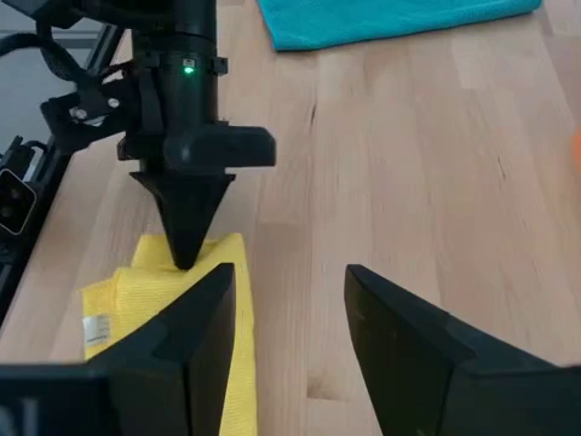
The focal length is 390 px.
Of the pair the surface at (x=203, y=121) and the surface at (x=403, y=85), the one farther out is the surface at (x=403, y=85).
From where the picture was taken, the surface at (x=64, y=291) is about 29.9 cm away.
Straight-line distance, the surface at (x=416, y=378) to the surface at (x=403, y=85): 38.1 cm.
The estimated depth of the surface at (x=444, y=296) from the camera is 29.7 cm.
